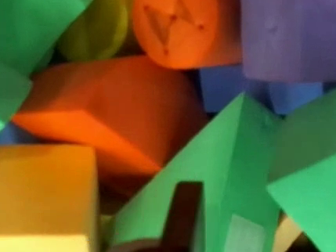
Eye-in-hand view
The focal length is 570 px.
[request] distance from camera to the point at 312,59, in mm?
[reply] 167 mm
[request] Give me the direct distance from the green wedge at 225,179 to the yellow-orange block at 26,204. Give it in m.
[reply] 0.068 m
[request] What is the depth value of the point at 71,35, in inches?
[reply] 10.0 in
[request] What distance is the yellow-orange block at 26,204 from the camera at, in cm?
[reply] 20.4 cm
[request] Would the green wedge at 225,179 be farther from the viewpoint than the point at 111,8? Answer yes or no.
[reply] No
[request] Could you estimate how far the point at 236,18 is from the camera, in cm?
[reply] 20.0 cm
